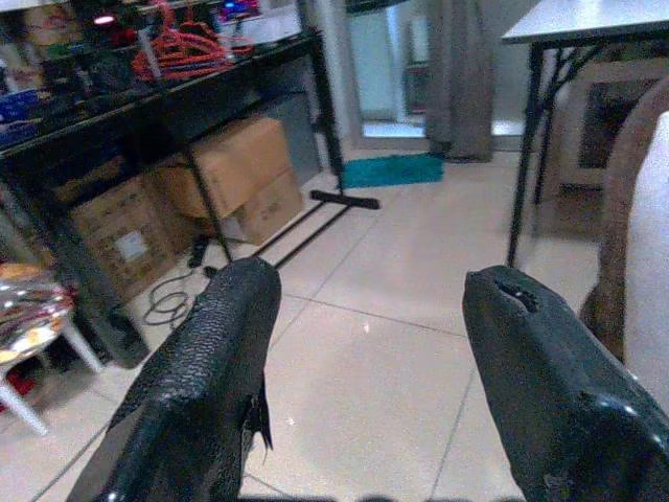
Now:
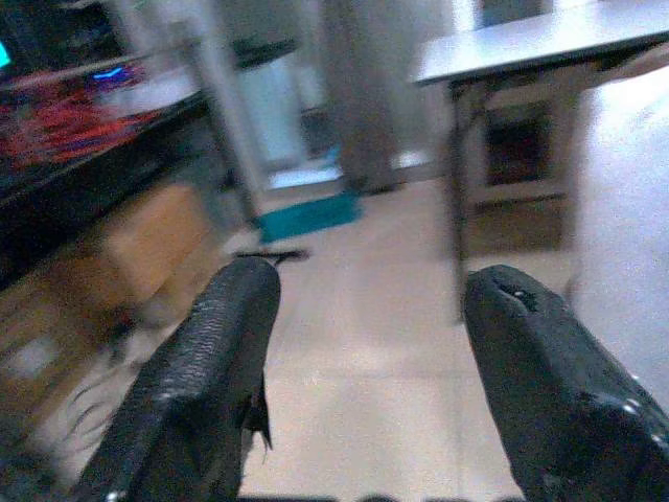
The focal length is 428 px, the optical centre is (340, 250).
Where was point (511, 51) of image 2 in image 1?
[617, 20]
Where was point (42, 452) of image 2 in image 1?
[124, 317]
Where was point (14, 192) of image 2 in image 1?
[132, 102]
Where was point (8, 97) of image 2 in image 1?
[138, 18]
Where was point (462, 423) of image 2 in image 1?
[475, 385]
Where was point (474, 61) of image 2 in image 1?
[570, 27]
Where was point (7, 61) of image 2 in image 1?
out of view
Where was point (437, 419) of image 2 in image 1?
[452, 376]
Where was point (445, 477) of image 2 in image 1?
[444, 426]
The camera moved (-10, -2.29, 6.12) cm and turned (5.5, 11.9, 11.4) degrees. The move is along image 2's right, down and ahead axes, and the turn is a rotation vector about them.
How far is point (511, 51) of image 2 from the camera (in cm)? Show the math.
Same point in image 1: (617, 20)
Lens distortion: small
With the camera's turn undone = (617, 20) rotated by (-5.5, -11.9, -11.4) degrees = (457, 53)
Shift in x = 457 - 511 = -54 px
Pixels from centre = 457 - 340 = 117 px
Depth = (focal length * move right - pixels from centre * move ahead) / shift = (428 * (-10) - 117 * 6.12) / (-54) = (-4280 - 716.04) / (-54) = -4996.04 / (-54) = 92.5 cm
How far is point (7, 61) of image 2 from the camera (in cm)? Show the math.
Same point in image 1: out of view, so can't triangulate
Depth by eye ~ 101.5 cm
